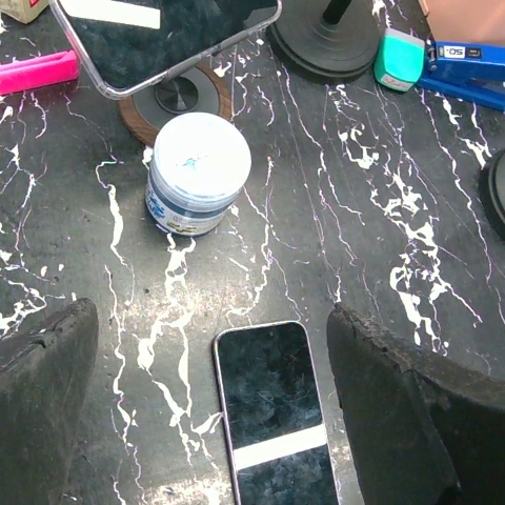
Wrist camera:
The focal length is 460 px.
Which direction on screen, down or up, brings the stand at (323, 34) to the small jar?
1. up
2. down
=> 2
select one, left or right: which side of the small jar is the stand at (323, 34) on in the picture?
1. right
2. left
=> 1
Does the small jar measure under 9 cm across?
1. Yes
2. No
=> 1
